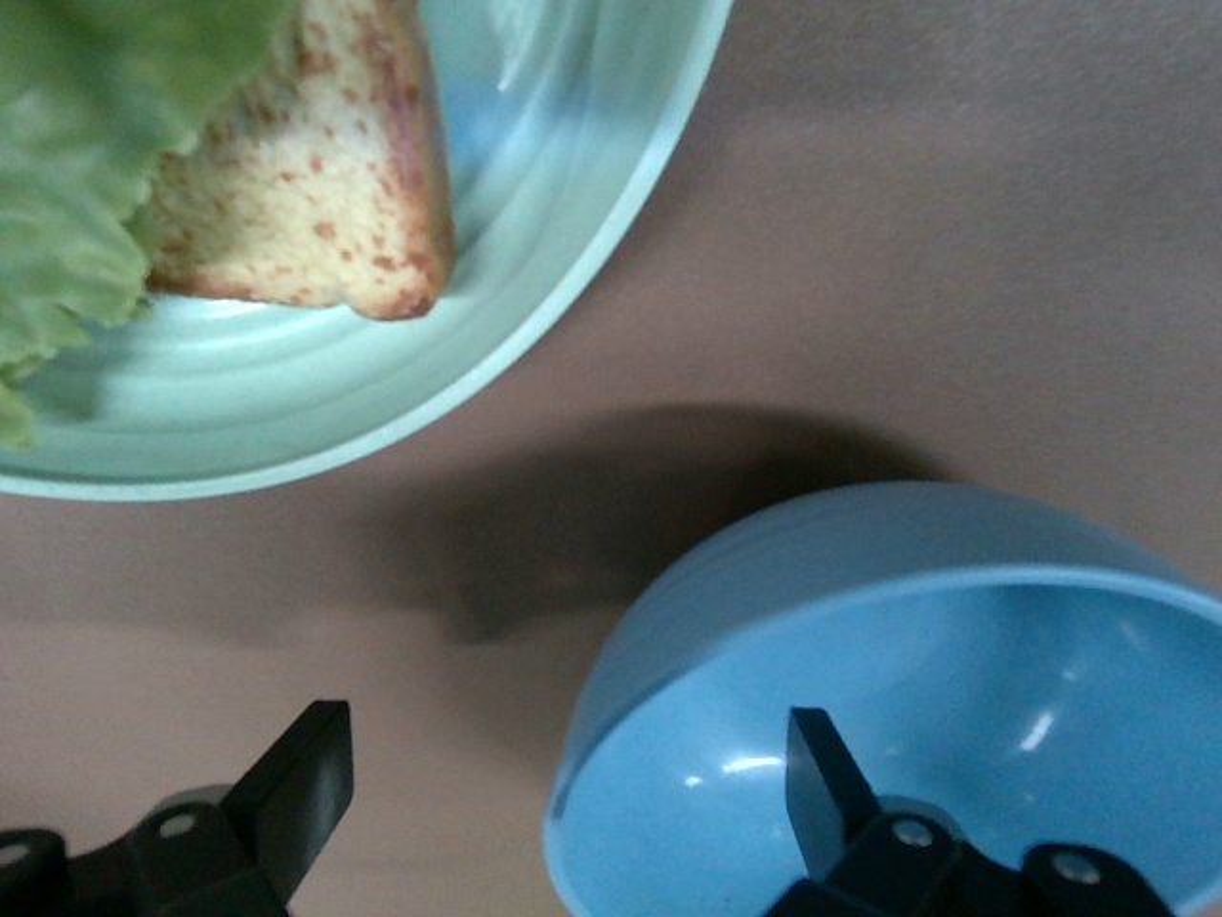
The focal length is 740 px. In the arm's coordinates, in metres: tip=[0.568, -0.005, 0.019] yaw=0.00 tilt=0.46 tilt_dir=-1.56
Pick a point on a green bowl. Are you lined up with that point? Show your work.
Green bowl: pixel (214, 396)
Where the gripper would land: (570, 746)
Offset right in the image ≈ -0.059 m
Offset up in the image ≈ 0.083 m
Image right, in the arm's axes = (cos(yaw), sin(yaw)) = (cos(0.00), sin(0.00)) = (1.000, 0.000)
Image up, in the arm's axes = (-sin(yaw), cos(yaw)) = (0.000, 1.000)
Move = offset right · image right + offset up · image up = -0.059 · (1.000, 0.000) + 0.083 · (0.000, 1.000) = (-0.059, 0.083) m
Goal = tip + move = (0.568, -0.005) + (-0.059, 0.083) = (0.509, 0.078) m
Distance to move = √((-0.059)² + 0.083²) = 0.102 m
Lined up (within 0.02 m)? 0.102 ≥ 0.02, so no
